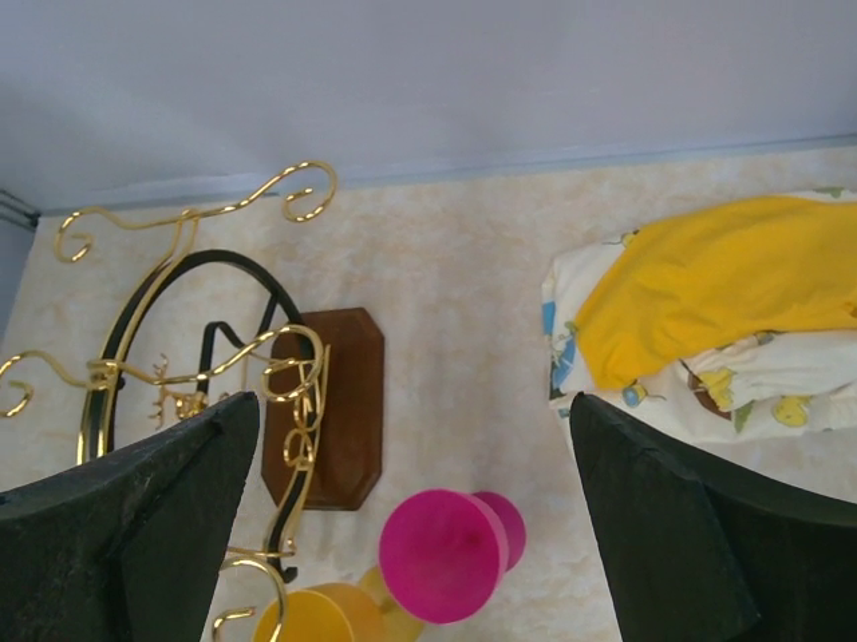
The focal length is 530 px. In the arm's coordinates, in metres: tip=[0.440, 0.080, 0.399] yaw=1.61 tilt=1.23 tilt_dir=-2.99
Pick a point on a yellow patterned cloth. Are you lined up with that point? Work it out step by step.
Yellow patterned cloth: pixel (703, 280)
Spot straight below the gripper: (537, 476)
Error right in the picture ≈ 0.156 m
Error up in the picture ≈ 0.153 m
Picture right, in the arm's axes = (cos(yaw), sin(yaw)) = (cos(1.61), sin(1.61)) = (-0.039, 0.999)
Picture up, in the arm's axes = (-sin(yaw), cos(yaw)) = (-0.999, -0.039)
Move = error right × picture right + error up × picture up = 0.156 × (-0.039, 0.999) + 0.153 × (-0.999, -0.039) = (-0.159, 0.150) m
New position = tip + move = (0.440, 0.080) + (-0.159, 0.150) = (0.281, 0.230) m
Length of the move = √((-0.159)² + 0.150²) = 0.219 m
Lined up (within 0.02 m)? 0.219 ≥ 0.02, so no
